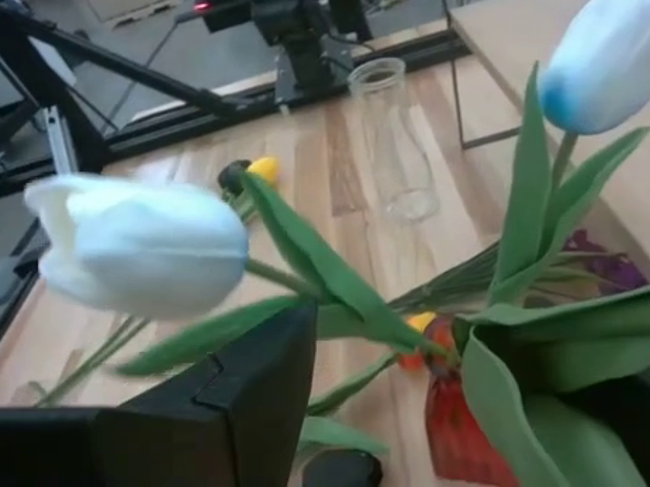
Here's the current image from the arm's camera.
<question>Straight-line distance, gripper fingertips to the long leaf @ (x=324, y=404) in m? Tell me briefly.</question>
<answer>Looks like 0.230 meters.</answer>
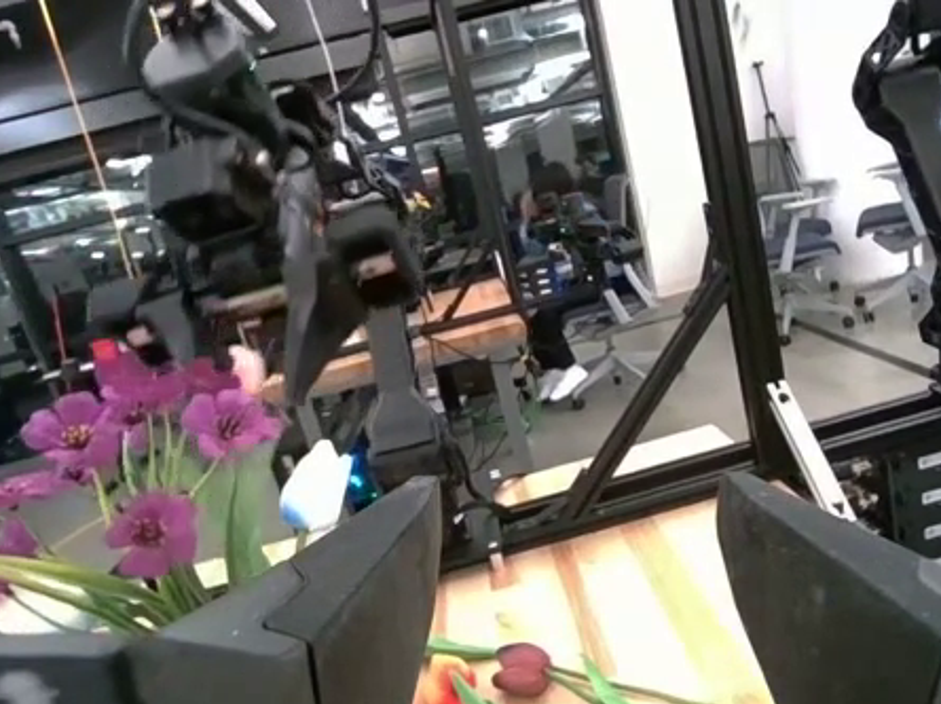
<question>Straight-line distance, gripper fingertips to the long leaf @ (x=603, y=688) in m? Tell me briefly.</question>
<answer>Looks like 0.425 meters.</answer>
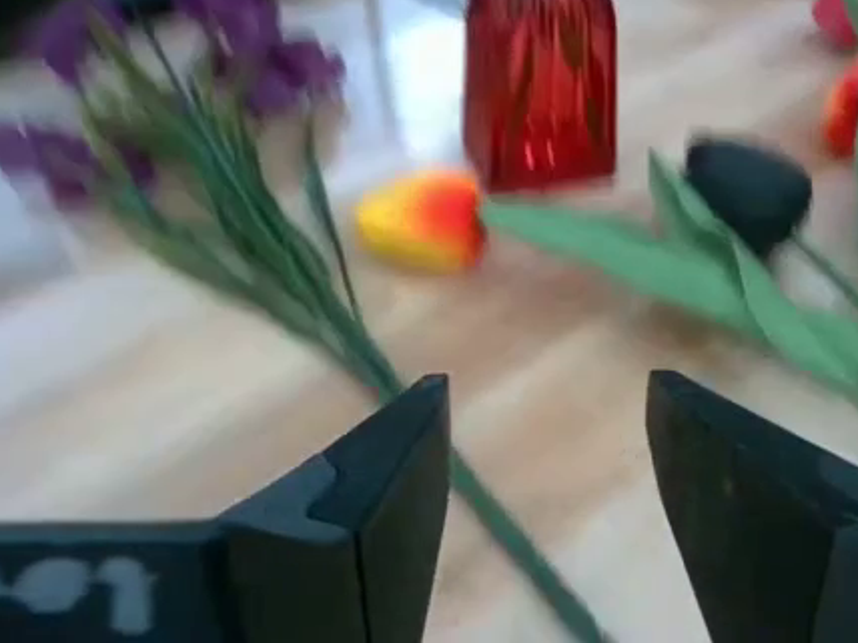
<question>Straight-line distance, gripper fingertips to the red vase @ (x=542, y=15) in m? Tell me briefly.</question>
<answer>Looks like 0.156 meters.</answer>
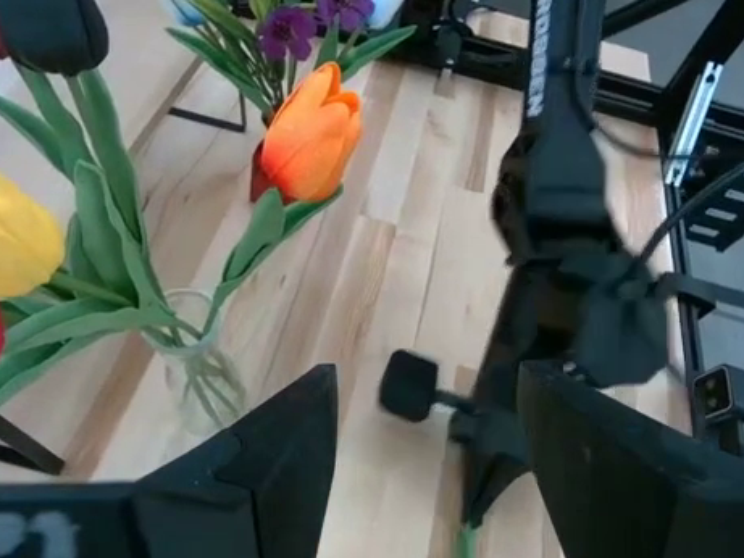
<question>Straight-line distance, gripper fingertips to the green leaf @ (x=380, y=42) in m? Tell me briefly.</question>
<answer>Looks like 0.365 meters.</answer>
